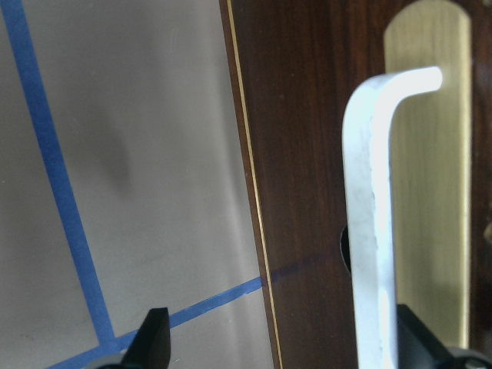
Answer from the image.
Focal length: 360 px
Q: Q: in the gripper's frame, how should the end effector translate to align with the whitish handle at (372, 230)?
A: Right by 0.027 metres / up by 0.048 metres
